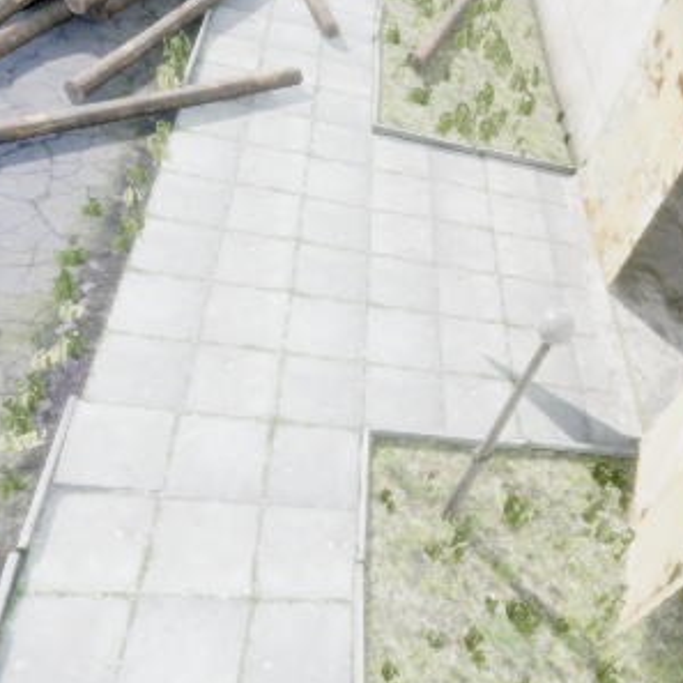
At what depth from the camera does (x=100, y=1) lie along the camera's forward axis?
12.7 meters

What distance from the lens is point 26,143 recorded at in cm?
1100

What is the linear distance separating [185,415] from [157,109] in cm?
537

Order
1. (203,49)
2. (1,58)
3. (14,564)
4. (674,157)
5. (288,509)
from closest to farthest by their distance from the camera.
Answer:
(14,564) → (288,509) → (674,157) → (1,58) → (203,49)

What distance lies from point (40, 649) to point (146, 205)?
5.70 m

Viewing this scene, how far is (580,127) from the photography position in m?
13.0

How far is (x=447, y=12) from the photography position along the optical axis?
50.7 feet

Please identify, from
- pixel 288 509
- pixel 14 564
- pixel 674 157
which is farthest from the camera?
pixel 674 157

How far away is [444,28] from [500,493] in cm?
1043

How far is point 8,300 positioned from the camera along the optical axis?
30.6 feet

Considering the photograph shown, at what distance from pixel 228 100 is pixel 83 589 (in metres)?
8.01

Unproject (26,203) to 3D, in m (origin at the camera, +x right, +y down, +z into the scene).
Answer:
(-3.83, -1.78, 10.30)

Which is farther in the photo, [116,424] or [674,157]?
[674,157]

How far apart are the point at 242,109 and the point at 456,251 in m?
4.29

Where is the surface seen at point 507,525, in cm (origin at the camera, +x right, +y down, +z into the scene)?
(194, 210, 834)

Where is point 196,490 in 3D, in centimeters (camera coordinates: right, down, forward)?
(-138, 152, 814)

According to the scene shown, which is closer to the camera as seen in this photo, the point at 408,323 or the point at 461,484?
the point at 461,484

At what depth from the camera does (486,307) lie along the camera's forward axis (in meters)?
10.5

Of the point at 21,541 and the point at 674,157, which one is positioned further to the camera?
the point at 674,157

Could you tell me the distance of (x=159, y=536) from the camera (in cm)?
780

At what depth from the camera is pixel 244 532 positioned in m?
7.93

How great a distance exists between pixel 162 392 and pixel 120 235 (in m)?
2.28

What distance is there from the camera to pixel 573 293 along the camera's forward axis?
36.0 feet
